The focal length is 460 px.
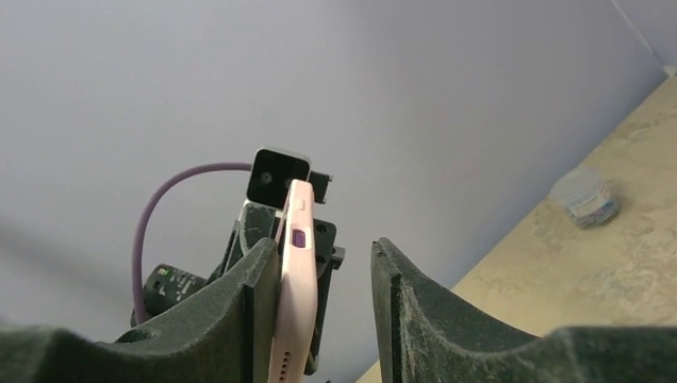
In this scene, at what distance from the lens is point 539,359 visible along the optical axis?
0.039 meters

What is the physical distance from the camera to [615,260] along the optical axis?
495 millimetres

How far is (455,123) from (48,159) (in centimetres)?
59.4

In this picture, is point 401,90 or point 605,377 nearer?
point 605,377

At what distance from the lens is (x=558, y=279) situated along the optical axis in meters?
0.541

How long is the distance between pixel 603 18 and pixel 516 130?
21.5cm

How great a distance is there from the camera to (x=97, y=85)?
640 mm

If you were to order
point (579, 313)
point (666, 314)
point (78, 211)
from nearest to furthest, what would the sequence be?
point (666, 314)
point (579, 313)
point (78, 211)

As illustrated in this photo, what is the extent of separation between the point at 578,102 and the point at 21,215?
84.9 centimetres

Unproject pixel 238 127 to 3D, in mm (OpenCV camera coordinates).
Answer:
(-144, -93, 669)

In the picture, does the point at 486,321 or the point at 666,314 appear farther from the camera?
the point at 666,314

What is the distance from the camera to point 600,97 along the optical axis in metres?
0.726

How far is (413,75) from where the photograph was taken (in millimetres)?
690

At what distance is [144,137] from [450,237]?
481 mm

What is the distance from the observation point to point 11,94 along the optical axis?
2.063ft

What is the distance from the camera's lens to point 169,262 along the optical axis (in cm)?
68.1

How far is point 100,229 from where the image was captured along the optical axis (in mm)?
664

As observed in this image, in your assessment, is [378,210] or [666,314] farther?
[378,210]

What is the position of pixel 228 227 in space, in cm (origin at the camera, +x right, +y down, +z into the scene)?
(-16.4, 5.3, 68.4)

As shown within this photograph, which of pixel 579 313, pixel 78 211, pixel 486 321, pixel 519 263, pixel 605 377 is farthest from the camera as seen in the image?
pixel 78 211

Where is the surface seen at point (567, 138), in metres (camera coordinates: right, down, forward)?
(0.357, -0.082, 0.726)

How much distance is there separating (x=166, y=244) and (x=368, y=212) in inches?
12.01

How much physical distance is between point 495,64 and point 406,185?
8.90 inches
